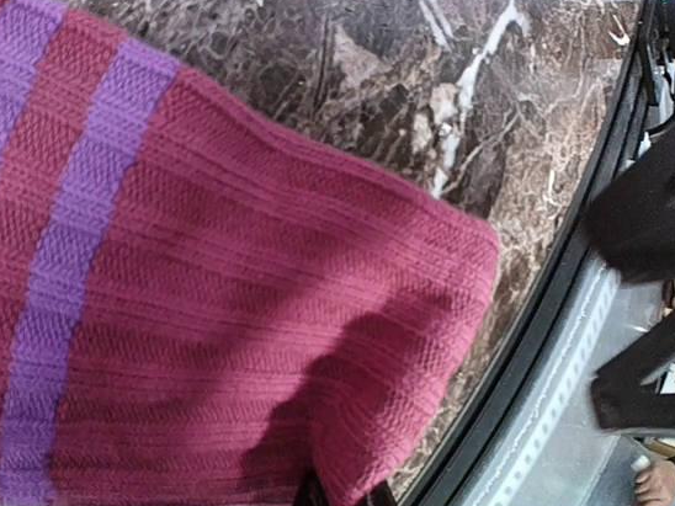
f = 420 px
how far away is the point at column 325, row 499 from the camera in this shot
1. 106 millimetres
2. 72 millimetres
2

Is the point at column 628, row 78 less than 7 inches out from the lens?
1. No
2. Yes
1

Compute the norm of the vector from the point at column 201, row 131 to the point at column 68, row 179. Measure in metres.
0.022 metres

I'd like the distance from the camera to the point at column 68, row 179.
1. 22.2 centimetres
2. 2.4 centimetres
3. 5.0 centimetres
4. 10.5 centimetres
3

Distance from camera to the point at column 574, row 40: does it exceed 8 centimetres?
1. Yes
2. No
1

